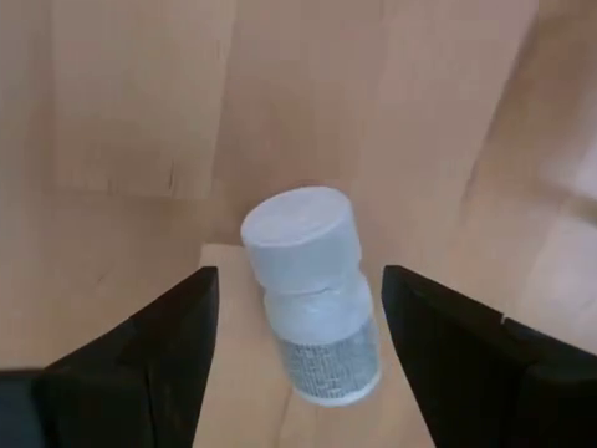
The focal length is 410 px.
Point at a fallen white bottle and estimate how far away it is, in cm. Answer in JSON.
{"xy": [311, 303], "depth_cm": 11.3}
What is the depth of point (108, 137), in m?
0.12
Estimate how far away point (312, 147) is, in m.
0.13
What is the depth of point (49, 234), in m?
0.12
